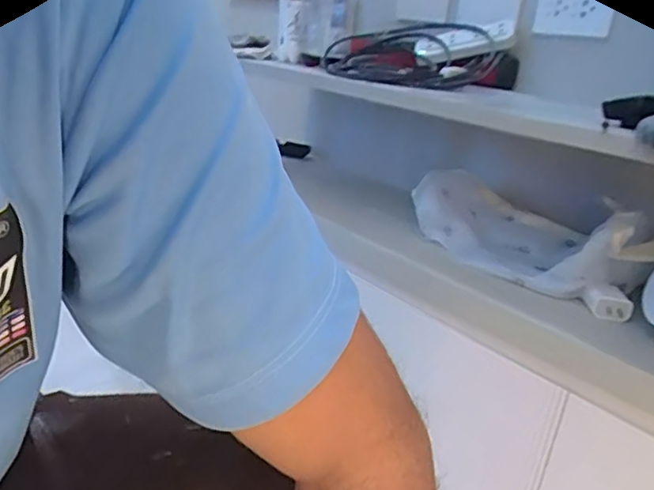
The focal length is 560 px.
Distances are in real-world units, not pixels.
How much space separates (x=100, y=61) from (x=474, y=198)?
747 millimetres

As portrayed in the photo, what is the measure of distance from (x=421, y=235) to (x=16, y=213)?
70.2 cm

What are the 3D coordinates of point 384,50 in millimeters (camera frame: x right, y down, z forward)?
(92, -311, 903)

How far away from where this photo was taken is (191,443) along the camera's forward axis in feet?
1.028

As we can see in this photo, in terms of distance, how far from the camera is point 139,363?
22.5 centimetres

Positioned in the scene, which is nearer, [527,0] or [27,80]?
[27,80]

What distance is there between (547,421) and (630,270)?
20.1 centimetres

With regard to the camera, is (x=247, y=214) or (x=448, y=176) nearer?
(x=247, y=214)

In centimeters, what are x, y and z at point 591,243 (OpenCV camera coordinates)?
(29.9, -0.2, 63.7)

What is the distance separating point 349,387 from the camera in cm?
23.8

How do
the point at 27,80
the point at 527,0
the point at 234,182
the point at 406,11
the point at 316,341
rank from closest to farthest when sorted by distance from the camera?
the point at 27,80
the point at 234,182
the point at 316,341
the point at 527,0
the point at 406,11

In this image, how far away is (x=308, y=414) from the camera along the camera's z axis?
22.7 centimetres

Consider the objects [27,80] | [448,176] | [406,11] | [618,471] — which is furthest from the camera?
[406,11]

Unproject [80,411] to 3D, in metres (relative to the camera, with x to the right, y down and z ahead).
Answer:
(-0.162, 0.110, 0.371)

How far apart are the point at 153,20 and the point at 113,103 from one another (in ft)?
0.089

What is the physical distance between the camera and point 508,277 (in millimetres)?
747

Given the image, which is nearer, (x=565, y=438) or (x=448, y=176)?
(x=565, y=438)

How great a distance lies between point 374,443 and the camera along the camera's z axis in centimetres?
23.8

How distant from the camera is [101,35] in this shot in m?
0.160

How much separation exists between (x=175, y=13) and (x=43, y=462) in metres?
0.286

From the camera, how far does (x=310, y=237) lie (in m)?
0.226

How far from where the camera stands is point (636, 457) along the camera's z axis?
58.5cm

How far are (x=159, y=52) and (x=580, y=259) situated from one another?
2.022 ft
